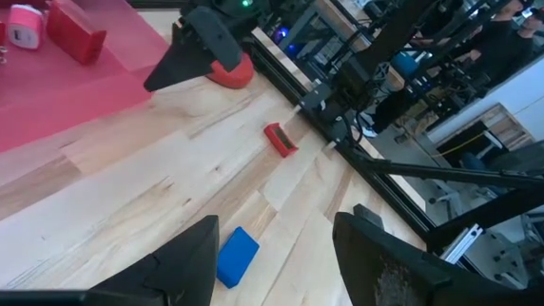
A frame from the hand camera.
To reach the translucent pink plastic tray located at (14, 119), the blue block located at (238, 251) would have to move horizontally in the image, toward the left.
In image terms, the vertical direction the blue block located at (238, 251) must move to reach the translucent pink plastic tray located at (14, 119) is up.
